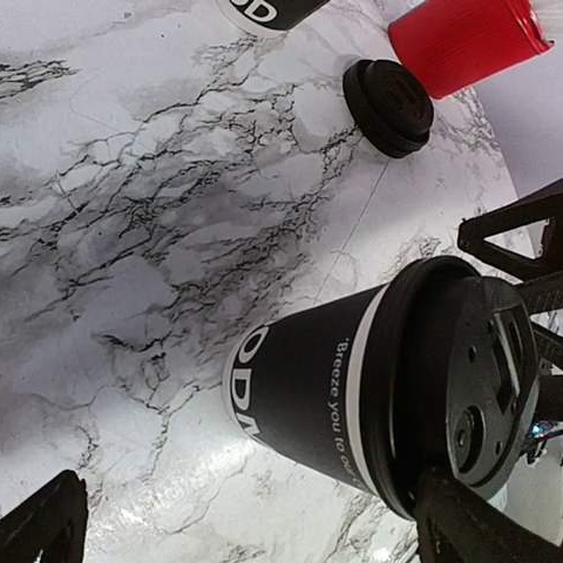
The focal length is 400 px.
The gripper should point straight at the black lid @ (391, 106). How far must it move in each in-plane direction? Translate 0.109 m right and 0.103 m up.
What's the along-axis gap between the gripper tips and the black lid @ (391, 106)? It's 0.238 m.
